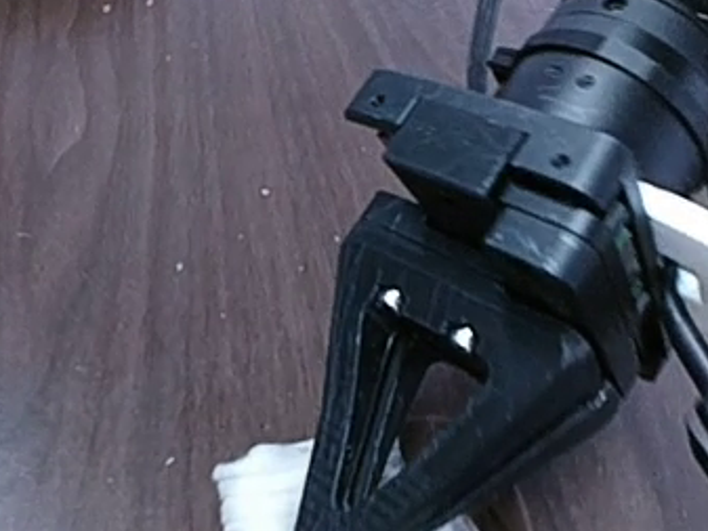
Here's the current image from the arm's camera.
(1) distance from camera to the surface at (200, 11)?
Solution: Around 13.1 inches.
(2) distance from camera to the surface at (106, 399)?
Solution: Around 7.7 inches.
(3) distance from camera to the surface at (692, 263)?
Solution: Around 5.4 inches.
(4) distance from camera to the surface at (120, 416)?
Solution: Around 7.6 inches.
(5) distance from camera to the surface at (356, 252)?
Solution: Around 6.5 inches.
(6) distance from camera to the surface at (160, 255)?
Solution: Around 9.2 inches.
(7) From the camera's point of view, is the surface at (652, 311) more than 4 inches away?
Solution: Yes.
